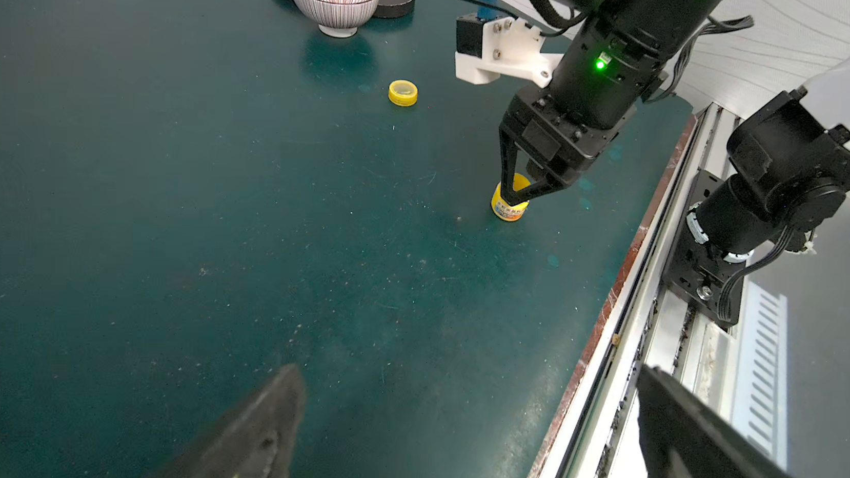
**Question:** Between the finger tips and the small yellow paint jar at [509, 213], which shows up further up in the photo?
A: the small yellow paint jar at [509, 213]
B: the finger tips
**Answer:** A

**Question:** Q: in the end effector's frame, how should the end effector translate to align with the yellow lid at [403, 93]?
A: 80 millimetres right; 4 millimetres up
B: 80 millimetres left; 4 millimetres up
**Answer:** B

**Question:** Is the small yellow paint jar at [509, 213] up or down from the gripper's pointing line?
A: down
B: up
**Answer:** A

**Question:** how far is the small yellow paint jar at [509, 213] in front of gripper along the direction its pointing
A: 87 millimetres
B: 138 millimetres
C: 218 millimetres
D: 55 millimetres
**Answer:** C

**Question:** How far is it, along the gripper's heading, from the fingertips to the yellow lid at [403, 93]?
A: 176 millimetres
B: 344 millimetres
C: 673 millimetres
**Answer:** B

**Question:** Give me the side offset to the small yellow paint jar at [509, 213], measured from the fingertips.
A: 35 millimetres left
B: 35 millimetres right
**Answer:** B

